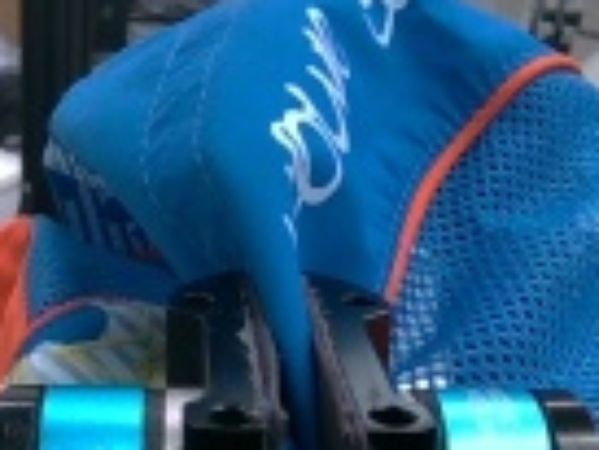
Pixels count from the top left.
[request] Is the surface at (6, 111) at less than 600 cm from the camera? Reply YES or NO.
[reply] YES
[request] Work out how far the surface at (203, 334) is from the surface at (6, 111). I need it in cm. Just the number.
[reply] 244
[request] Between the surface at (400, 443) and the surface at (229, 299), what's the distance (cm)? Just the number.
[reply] 3
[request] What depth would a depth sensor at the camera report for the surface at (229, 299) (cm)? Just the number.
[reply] 11
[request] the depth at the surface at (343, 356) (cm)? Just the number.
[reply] 9
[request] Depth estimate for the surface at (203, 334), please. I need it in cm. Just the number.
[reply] 10
